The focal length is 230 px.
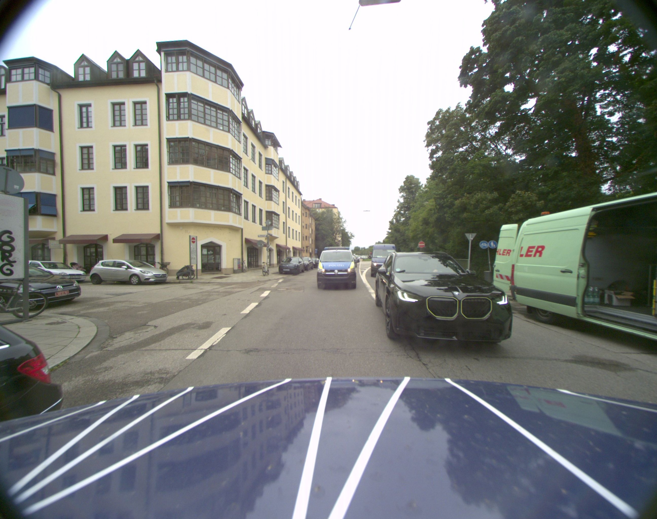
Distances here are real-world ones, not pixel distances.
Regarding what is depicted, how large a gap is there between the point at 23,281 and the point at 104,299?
14.2ft

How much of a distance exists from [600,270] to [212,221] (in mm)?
19811

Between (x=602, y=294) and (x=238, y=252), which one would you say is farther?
(x=238, y=252)

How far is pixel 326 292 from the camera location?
34.9 ft

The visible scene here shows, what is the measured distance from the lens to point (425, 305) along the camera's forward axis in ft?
12.3

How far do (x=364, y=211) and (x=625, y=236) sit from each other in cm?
3969

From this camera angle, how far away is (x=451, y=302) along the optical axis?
359 cm

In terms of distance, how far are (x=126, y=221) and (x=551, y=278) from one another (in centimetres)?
2421

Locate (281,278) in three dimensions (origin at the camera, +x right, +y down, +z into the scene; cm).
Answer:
(-375, 132, 1813)

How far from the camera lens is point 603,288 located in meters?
4.61

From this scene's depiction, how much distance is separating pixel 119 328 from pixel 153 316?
102 cm

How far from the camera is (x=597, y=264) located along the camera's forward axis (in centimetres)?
461

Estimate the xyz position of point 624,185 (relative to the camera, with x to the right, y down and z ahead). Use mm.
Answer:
(16858, -4395, 13207)

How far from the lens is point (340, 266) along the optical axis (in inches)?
433

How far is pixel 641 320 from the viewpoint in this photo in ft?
13.3

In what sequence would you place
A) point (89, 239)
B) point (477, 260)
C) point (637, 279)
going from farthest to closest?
point (477, 260), point (89, 239), point (637, 279)

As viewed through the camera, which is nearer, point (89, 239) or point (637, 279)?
point (637, 279)

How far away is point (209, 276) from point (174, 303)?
1025cm

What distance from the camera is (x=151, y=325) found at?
19.5ft

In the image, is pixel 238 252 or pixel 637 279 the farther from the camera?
pixel 238 252

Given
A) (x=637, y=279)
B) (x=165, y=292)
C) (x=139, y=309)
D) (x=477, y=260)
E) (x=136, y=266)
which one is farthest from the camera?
(x=477, y=260)

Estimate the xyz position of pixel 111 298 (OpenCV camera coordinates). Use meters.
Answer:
(-9.09, 1.50, 9.59)

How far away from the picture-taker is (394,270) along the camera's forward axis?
5471mm
